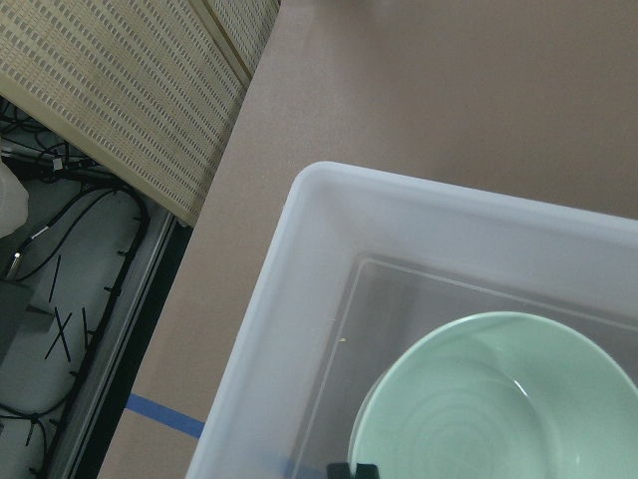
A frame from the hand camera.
From the camera, how far is point (330, 202)?
=> Point (330, 202) sits about 23.3 cm away.
Please tell me the depth of point (400, 36) as seen from the camera.
=> Looks like 34.9 cm.
Depth estimate for point (182, 160), please.
=> Depth: 98.5 cm.
Give the depth of point (86, 295) relative to the camera.
=> About 118.3 cm from the camera.
For this image, determine the depth of point (365, 360).
=> I'd estimate 27.8 cm.
what depth is point (345, 134) at
=> Roughly 33.5 cm.
Estimate, in the real 3D scene, the distance from point (407, 344) to point (330, 202).
=> ~10.3 cm
What's the z-distance of point (407, 344) from the camera?
=> Its depth is about 27.6 cm.
